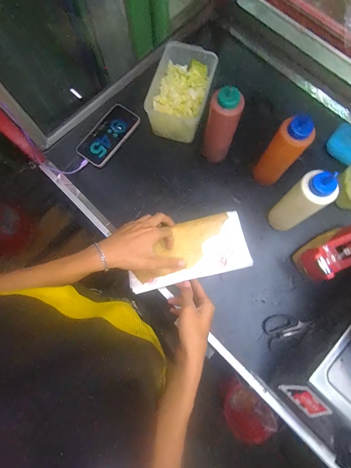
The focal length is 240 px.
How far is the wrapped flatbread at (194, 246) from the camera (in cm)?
52.4
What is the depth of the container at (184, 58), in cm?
59.9
